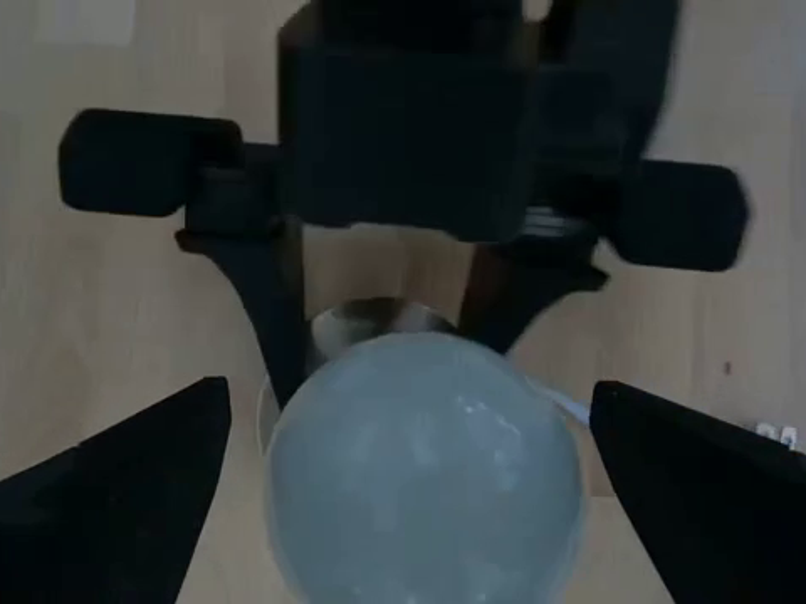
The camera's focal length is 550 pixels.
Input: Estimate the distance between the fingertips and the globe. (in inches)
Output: about 1 inch
